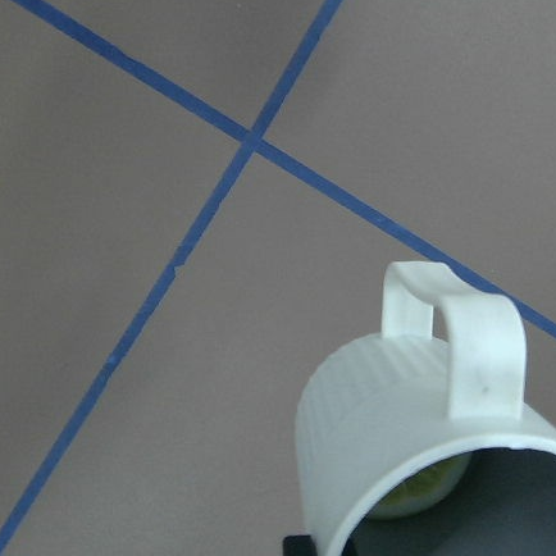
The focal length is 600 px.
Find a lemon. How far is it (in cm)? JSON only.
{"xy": [434, 482], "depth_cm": 22.4}
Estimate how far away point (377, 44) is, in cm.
39.6
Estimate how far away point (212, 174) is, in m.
0.403
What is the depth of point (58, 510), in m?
0.452
